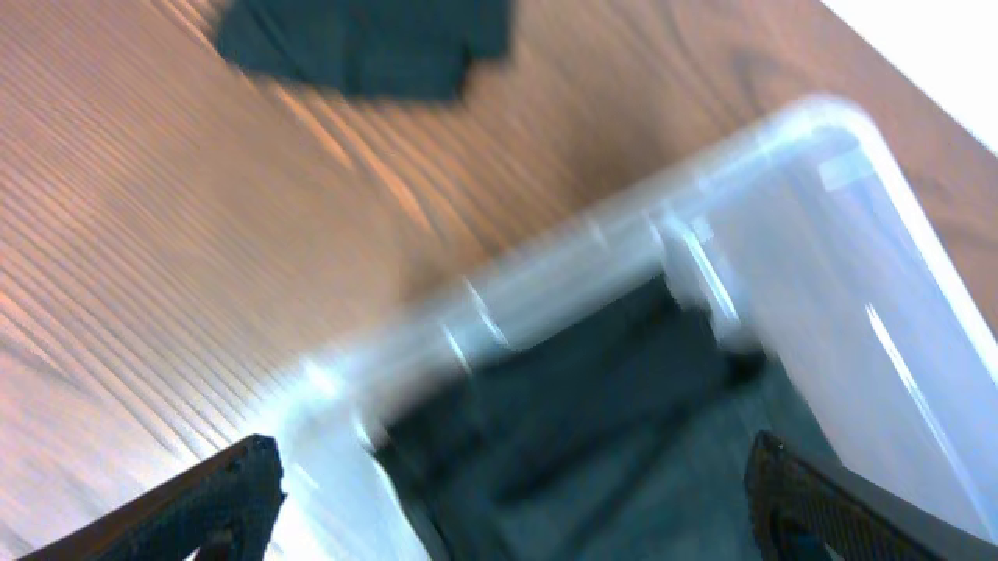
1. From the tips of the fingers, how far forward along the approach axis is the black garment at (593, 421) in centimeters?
Around 14.9 cm
